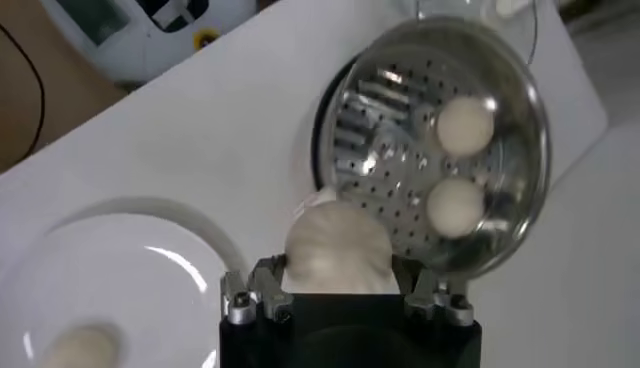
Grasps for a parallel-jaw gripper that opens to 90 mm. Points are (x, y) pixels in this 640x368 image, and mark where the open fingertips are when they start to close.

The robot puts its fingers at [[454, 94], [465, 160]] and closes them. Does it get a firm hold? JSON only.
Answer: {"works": true}

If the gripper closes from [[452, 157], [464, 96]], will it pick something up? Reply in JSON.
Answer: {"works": true}

